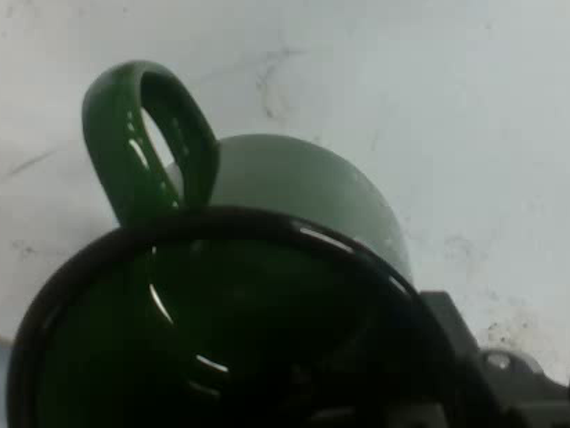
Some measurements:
Tell me the distance from the viewpoint to the point at column 400, row 93. Give it in mm. Format: JSON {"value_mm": 359}
Guess how far the point at column 424, row 85 is from the lens. Give it in mm. Format: JSON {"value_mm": 358}
Give me the depth of the point at column 378, row 9. Give it in mm. Format: JSON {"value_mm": 355}
What is the depth value of the point at column 527, row 82 in mm? Format: JSON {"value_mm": 353}
How far does the point at column 493, row 269 lie from the point of view of this shot in mm? Format: JSON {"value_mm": 364}
depth from camera for the point at column 549, row 35
Give it in mm. Format: JSON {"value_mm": 350}
What is the Euclidean distance between the point at column 424, row 85 and the point at column 549, row 35 in mm? Format: JSON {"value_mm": 56}
Camera-to-point at column 508, row 215 range in mm? Format: JSON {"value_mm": 361}
